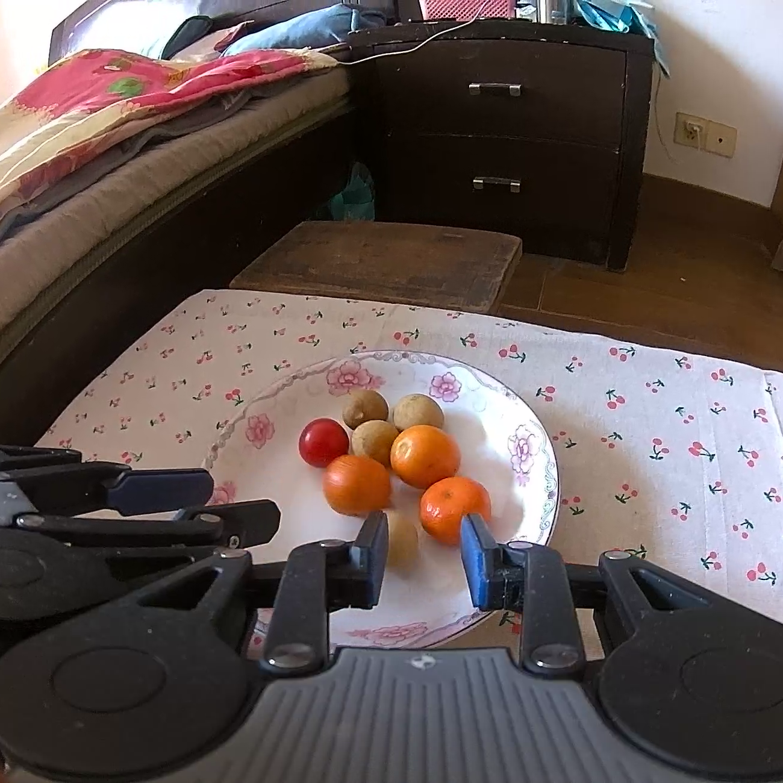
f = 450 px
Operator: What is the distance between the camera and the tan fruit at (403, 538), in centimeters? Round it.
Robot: 20 centimeters
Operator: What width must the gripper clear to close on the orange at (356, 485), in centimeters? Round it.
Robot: 3 centimeters
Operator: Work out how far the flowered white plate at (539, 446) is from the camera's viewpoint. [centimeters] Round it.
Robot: 22 centimeters
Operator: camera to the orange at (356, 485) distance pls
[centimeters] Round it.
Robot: 21 centimeters
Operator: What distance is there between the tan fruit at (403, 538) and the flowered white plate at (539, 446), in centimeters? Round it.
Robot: 8 centimeters
